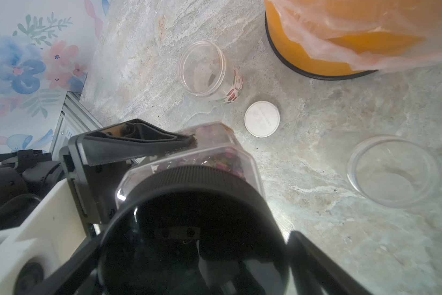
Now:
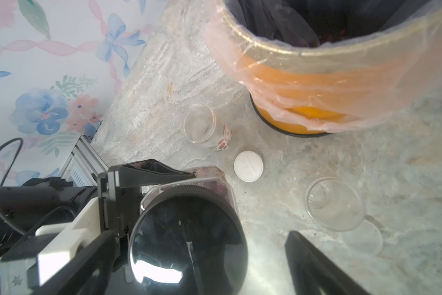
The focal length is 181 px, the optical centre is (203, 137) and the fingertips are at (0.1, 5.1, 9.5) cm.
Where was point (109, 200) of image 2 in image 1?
[79, 183]
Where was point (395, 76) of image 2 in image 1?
out of view
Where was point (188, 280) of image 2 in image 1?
out of view
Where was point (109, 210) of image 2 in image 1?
[83, 194]
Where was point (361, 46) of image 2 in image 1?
out of view
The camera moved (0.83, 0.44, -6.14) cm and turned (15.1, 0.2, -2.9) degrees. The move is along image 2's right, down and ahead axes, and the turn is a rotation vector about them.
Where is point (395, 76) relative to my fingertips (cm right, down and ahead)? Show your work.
Match in image 1: out of view, so can't triangulate
Depth by eye ≈ 14.6 cm
Right of the camera ≈ 15.6 cm
Down from the camera ≈ -4.6 cm
From the fingertips = (right, down, depth) - fingertips = (15.6, -4.6, 14.6) - (0.1, 5.1, 9.5) = (15.5, -9.7, 5.1) cm
Between the fingers? no
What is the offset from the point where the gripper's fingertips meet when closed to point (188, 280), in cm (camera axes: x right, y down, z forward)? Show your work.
Match in image 1: out of view, so can't triangulate
Depth by eye ≈ 12.3 cm
Right of the camera ≈ -1.0 cm
Down from the camera ≈ 9.1 cm
From the fingertips = (right, down, depth) - fingertips = (-1.0, 9.1, 12.3) - (0.1, 5.1, 9.5) = (-1.1, 4.0, 2.8) cm
Between the fingers? no
